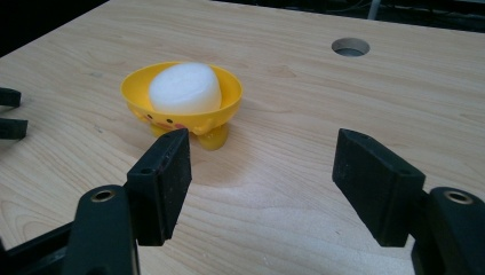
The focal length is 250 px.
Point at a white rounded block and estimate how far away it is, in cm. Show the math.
Position in the image: (187, 87)
Edges: (149, 88), (219, 88)
Span in the image = 219 - 149 = 70 px
Physical span ≈ 6.3 cm
Distance from the camera = focal length * physical span / span in the image = 250 * 6.3 / 70 = 22.5 cm
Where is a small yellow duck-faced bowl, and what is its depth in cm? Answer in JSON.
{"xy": [198, 122], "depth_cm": 21.2}
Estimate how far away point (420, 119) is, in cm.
24.7
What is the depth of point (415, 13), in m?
1.634
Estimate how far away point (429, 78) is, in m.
0.285
